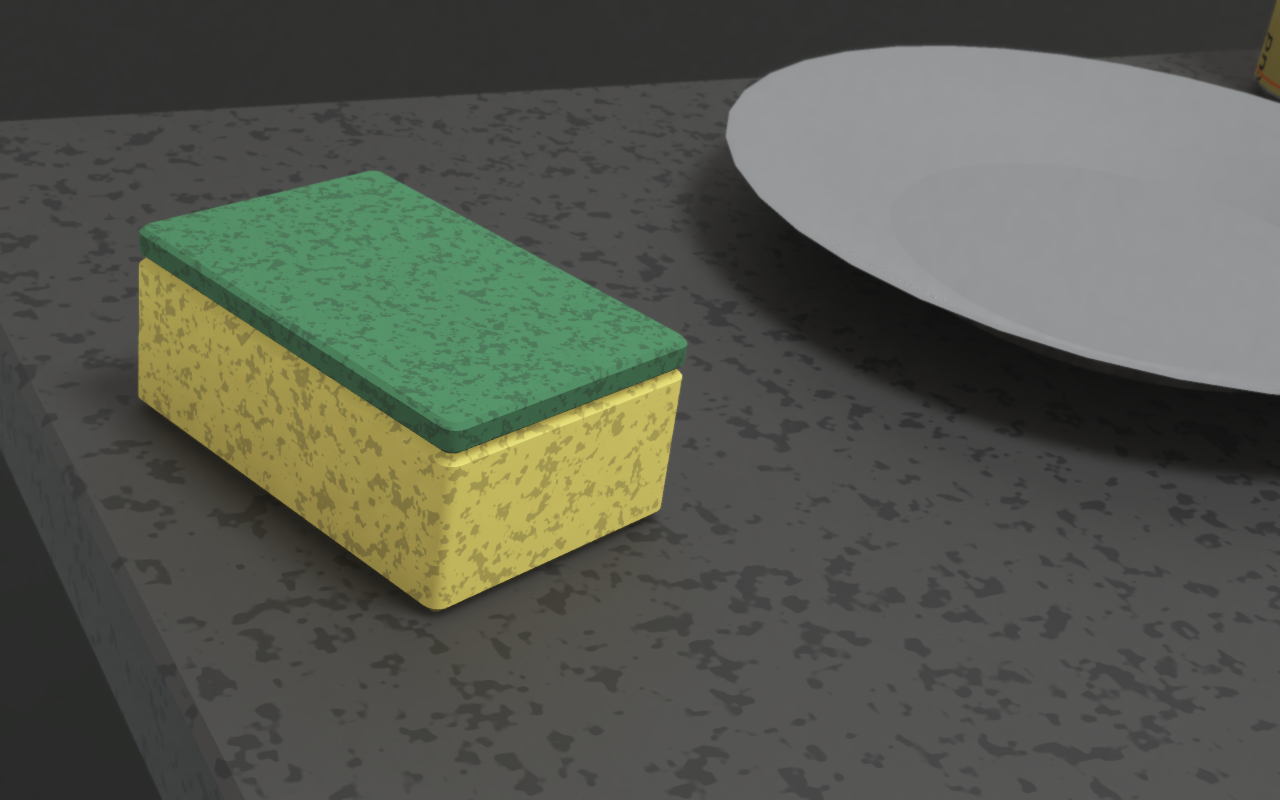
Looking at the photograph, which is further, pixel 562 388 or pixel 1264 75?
pixel 1264 75

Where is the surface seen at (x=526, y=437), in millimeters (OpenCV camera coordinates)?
(-20, 6, 323)

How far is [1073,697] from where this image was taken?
1.088 feet

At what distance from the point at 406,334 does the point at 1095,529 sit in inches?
5.87

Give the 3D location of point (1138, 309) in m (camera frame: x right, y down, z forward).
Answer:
(0.127, -0.023, 0.475)

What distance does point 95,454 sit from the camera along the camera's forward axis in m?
0.358

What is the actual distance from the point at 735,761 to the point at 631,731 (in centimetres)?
1.8

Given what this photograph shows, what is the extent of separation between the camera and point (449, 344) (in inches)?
13.09

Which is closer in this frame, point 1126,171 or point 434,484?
point 434,484

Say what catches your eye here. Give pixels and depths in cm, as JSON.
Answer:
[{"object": "sponge", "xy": [407, 379], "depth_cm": 31.9}]

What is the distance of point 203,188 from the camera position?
472 millimetres

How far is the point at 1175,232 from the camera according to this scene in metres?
0.525

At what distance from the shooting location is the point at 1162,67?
0.679m

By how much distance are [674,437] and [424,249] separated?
6.8cm

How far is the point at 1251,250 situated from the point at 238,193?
10.88 inches

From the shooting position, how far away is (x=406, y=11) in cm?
84.9

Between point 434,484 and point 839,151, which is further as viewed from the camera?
point 839,151

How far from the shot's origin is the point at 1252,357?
1.504 feet
